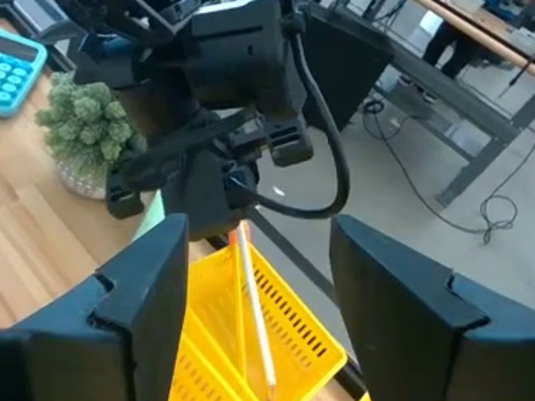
Q: Is the gripper going to be short of the yellow bin @ [219, 380] even after moving 0.08 m in the direction it points?
A: Yes.
Q: Which direction, left or right, aligns the end effector with the yellow bin @ [219, 380]?
A: left
